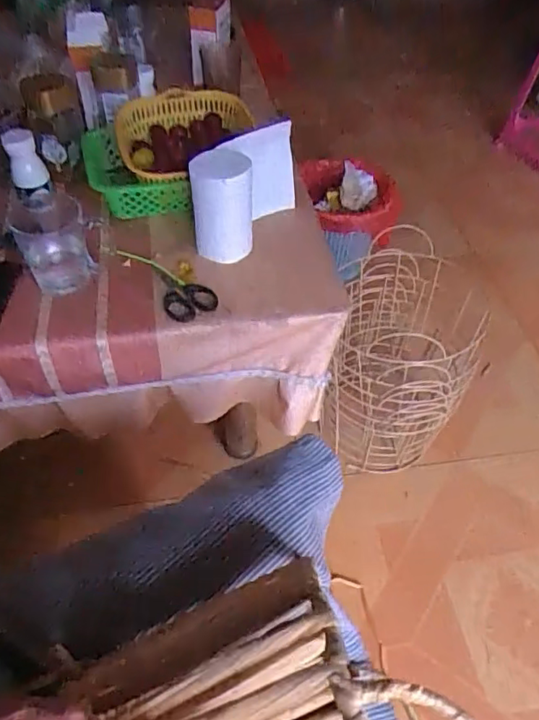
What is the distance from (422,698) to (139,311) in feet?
1.764

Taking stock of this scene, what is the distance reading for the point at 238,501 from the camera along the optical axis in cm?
45.0

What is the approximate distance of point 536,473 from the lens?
1019 mm

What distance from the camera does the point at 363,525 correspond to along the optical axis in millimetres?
932

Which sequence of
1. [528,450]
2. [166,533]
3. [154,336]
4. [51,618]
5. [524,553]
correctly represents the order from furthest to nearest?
[528,450], [524,553], [154,336], [166,533], [51,618]

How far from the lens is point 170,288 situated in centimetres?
69.8

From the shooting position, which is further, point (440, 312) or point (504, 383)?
point (504, 383)

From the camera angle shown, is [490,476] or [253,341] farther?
[490,476]

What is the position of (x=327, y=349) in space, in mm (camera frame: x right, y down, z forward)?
(74, -13, 693)

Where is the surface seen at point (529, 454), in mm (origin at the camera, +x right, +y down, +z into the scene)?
(503, 182, 1046)

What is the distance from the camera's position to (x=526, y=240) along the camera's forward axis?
4.848 feet

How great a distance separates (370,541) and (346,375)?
0.997 feet

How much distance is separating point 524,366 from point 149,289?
2.819ft

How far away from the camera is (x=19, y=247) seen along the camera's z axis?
2.085 ft

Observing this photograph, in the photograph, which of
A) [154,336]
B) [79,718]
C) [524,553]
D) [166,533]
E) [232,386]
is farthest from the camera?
[524,553]

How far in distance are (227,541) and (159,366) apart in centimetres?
30.8

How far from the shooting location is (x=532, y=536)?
939mm

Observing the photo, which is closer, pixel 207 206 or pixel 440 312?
pixel 207 206

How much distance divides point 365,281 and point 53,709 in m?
0.834

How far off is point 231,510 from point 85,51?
0.860 metres

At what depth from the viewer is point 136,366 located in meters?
0.672

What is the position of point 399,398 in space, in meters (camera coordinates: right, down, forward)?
(0.196, 0.058, 0.817)

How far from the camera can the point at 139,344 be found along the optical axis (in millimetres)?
643
